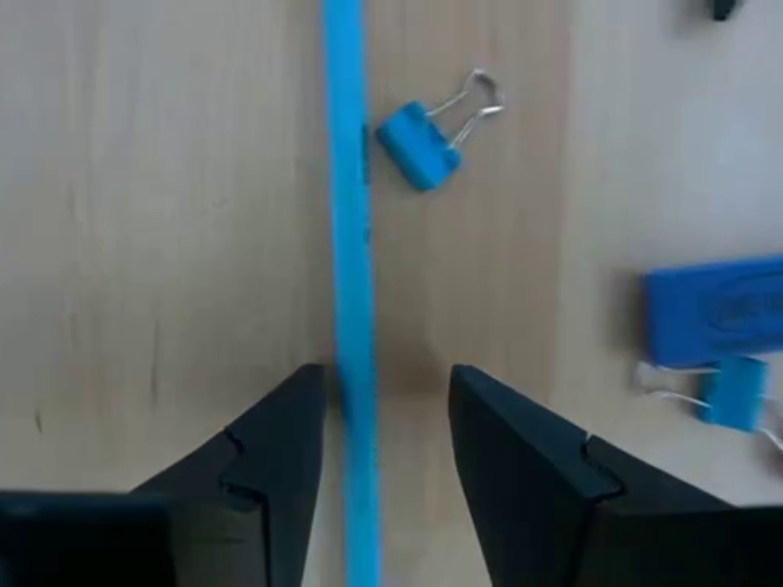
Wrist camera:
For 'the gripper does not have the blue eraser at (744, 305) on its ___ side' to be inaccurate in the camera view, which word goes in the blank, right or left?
right
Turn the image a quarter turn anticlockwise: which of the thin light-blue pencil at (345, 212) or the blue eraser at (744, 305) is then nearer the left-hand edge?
the thin light-blue pencil
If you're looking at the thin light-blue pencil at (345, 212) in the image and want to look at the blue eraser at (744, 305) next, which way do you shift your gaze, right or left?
right
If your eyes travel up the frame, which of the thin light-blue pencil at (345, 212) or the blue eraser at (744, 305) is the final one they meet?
the thin light-blue pencil
